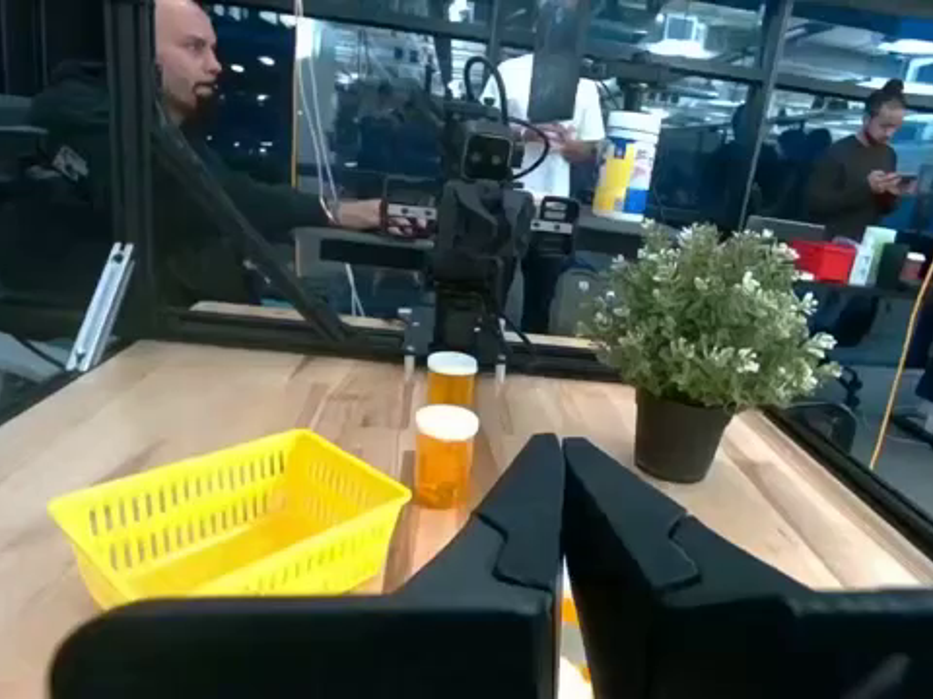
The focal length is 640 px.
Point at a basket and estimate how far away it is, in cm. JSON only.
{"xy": [261, 517], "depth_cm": 40.9}
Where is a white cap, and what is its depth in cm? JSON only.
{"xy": [448, 424], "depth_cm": 45.0}
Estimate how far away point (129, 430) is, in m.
0.510
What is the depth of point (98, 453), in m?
0.472
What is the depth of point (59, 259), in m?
0.745
